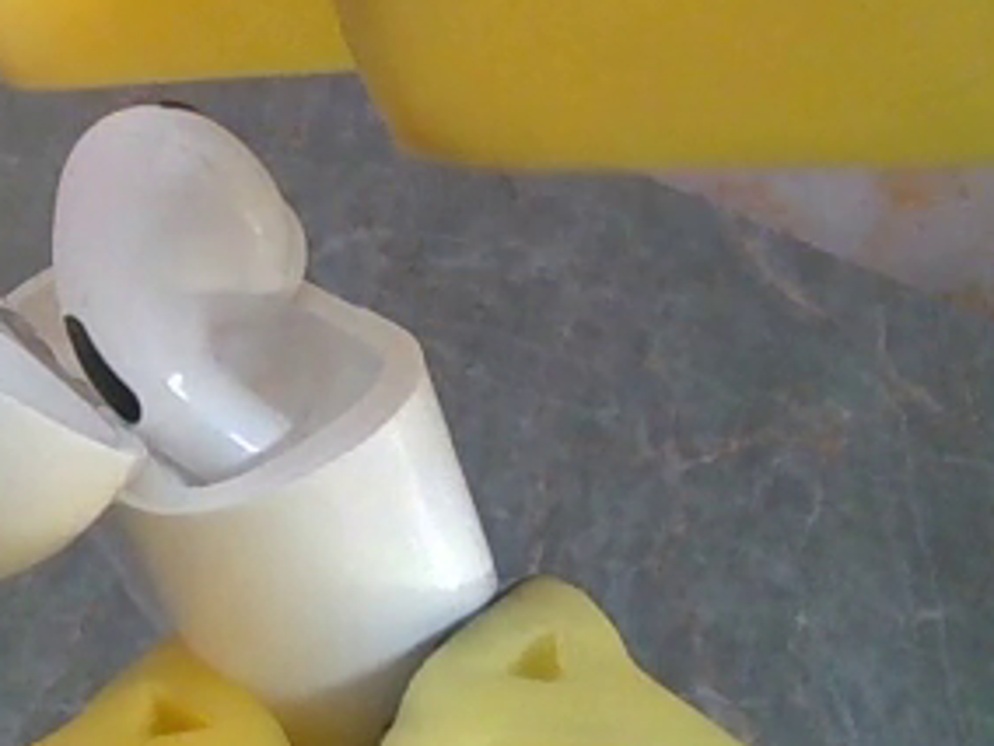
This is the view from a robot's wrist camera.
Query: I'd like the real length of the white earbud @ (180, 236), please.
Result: 2.4 centimeters
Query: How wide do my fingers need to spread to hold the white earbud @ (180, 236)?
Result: 1.5 centimeters
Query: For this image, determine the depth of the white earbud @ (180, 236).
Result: 8.6 centimeters
